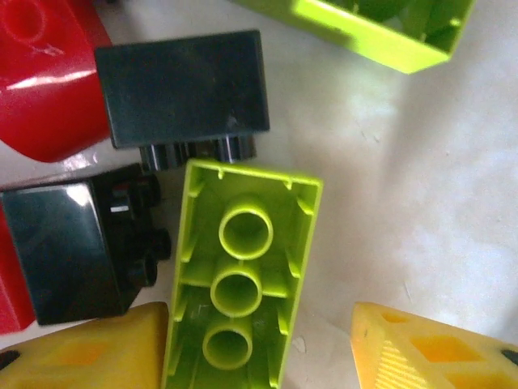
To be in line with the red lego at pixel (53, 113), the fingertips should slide 49 millimetres to the left.
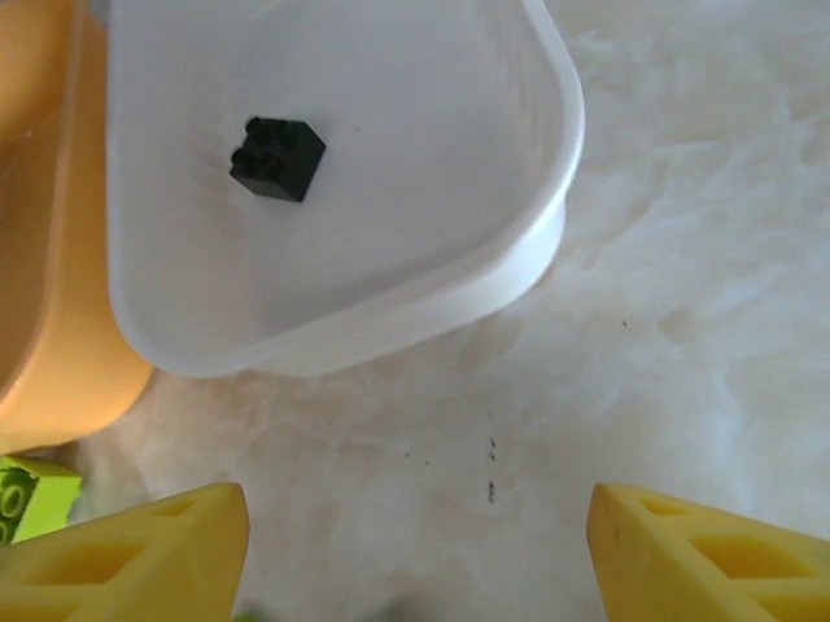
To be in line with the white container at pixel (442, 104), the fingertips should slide 12 millimetres to the right.
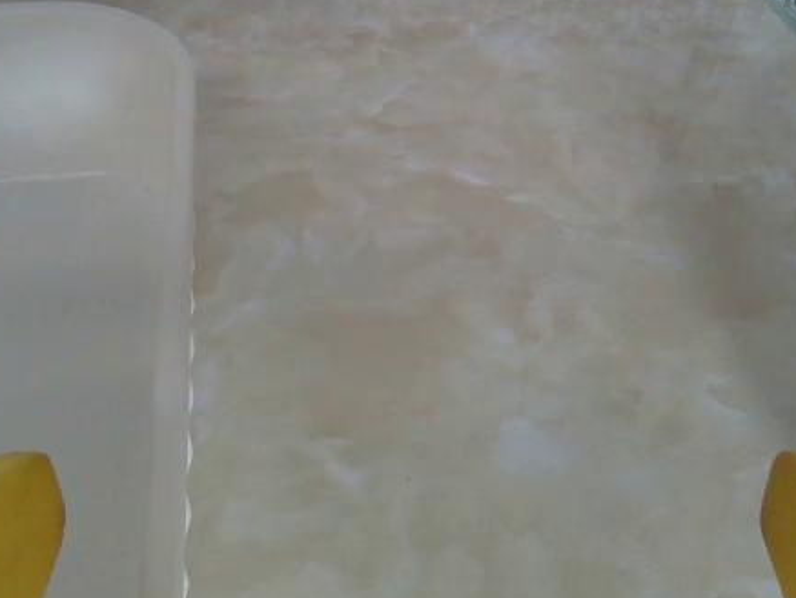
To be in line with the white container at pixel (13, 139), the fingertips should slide 133 millimetres to the left.
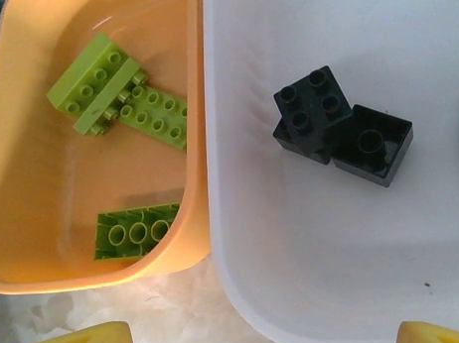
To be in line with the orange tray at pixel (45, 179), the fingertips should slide 159 millimetres to the left.
